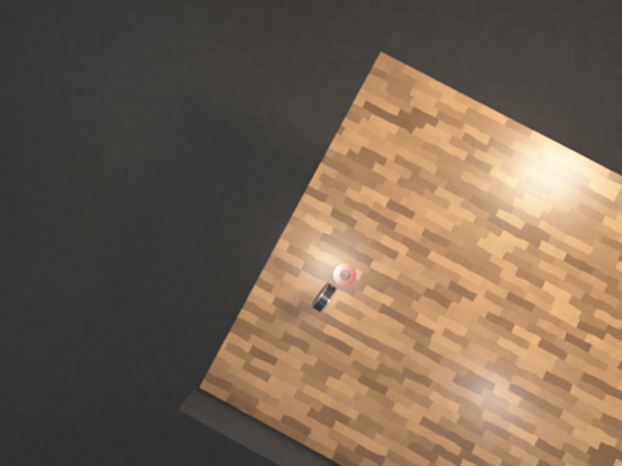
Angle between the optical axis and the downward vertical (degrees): 3
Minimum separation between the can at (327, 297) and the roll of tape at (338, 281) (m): 0.017
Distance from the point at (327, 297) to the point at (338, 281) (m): 0.086
